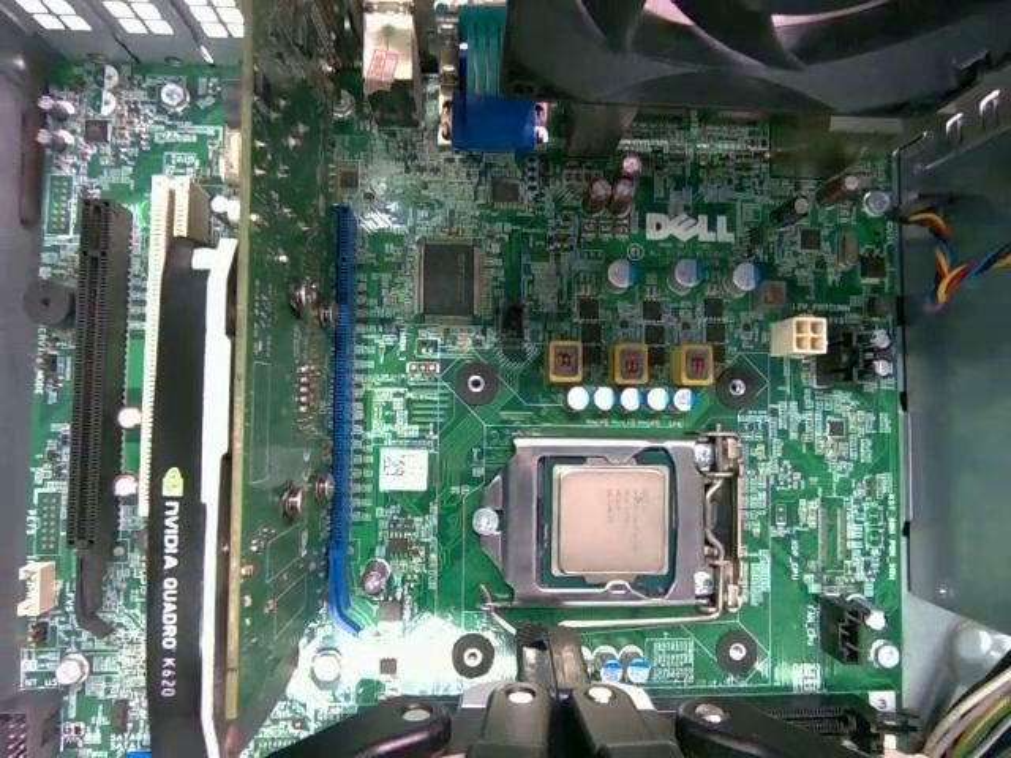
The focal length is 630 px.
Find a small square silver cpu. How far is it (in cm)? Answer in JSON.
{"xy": [612, 509], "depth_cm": 17.1}
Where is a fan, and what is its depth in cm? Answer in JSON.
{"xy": [806, 56], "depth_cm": 12.4}
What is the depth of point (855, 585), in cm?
18.1
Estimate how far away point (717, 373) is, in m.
0.181
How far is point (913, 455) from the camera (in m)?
0.190
